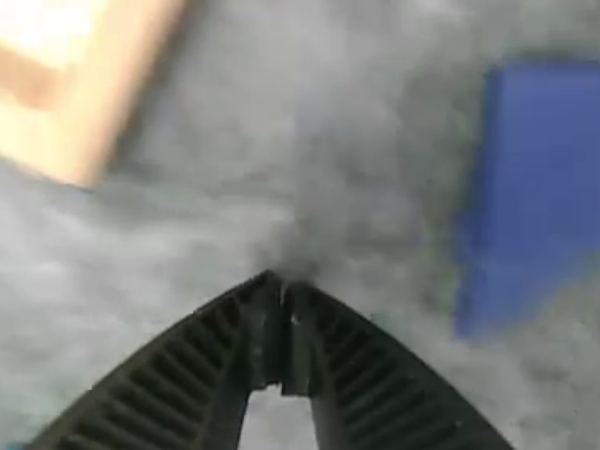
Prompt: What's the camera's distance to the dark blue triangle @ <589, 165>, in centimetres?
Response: 11.0 centimetres

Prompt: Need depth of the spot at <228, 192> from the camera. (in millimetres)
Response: 119 millimetres

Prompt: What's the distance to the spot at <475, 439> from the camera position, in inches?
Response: 3.6 inches

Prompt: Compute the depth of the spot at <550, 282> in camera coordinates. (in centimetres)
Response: 12.1 centimetres

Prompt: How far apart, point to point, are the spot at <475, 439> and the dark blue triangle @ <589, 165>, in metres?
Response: 0.046 metres

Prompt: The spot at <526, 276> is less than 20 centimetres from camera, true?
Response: yes

